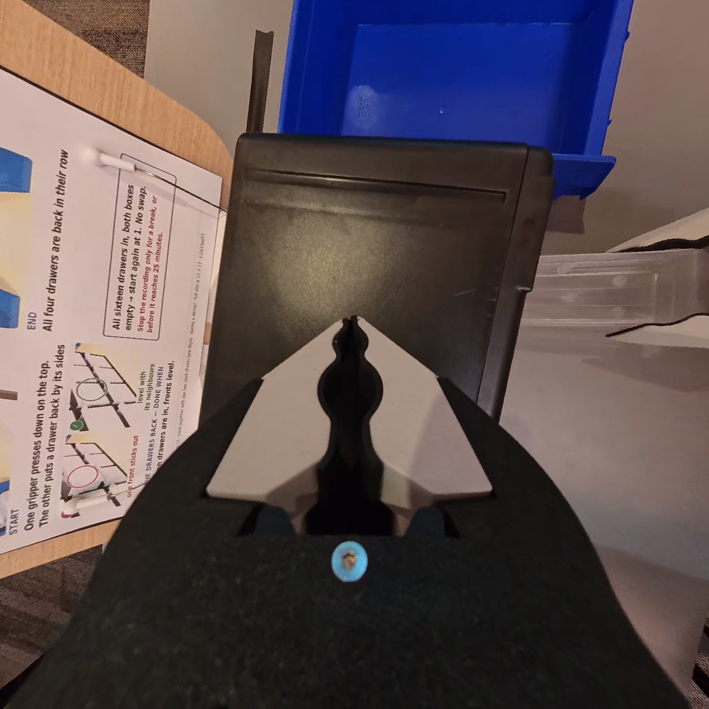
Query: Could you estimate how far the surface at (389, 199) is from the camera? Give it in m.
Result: 0.148
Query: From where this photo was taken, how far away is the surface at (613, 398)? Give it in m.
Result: 0.326
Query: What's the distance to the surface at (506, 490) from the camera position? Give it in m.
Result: 0.065
